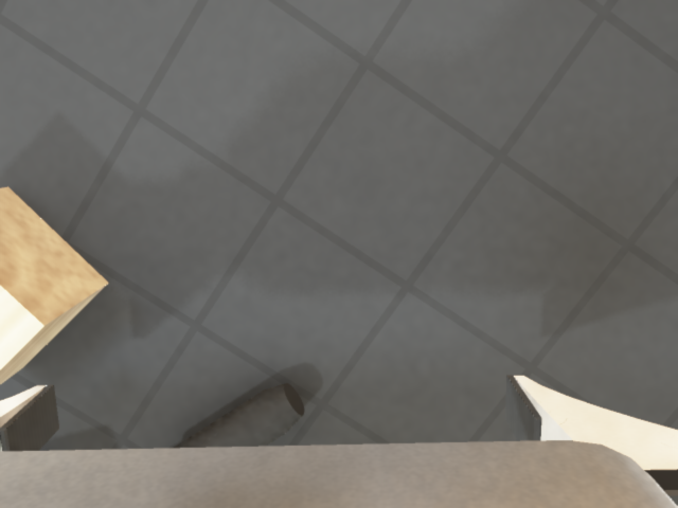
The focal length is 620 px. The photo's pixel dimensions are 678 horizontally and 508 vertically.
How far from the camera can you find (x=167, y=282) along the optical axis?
15.6 cm

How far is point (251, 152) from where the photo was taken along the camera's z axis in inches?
5.87

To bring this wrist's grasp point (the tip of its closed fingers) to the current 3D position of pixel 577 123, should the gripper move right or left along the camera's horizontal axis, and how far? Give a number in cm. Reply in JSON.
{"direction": "right", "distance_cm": 6.9}

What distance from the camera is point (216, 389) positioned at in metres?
0.162

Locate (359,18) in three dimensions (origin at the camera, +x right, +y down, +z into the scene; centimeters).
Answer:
(0.5, -5.4, 14.2)

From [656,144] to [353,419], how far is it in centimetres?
10.1

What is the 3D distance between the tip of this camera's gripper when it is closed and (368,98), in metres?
0.073

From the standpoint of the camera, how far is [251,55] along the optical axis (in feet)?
0.473

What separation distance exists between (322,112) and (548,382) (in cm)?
9.0

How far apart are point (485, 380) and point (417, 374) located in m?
0.018

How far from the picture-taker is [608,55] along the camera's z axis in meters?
0.142

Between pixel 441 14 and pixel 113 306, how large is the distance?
10.7 centimetres

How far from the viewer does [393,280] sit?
0.508ft

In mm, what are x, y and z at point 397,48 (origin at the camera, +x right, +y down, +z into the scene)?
(14, -48, 143)

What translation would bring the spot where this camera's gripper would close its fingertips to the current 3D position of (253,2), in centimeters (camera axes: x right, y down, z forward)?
(-0.7, -9.0, 0.6)

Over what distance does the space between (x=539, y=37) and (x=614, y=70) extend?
0.019m

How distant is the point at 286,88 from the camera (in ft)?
0.478

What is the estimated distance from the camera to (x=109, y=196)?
15.2 centimetres

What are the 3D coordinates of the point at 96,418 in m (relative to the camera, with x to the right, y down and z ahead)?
(-0.065, 0.044, 0.165)

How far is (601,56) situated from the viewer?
143 millimetres

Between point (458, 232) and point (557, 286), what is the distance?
0.029 m
